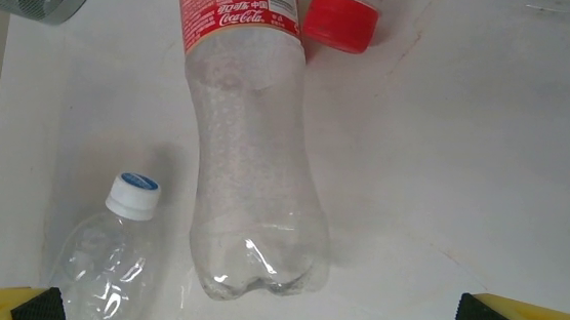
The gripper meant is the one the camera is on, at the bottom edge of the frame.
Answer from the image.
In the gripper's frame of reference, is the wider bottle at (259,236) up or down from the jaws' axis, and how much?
Down: 0.024 meters.
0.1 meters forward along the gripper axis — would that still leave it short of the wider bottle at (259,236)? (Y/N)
N.
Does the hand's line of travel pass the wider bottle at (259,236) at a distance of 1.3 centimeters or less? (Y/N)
N.
